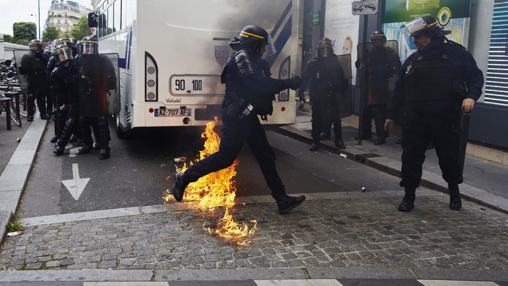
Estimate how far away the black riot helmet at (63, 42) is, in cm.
890.6
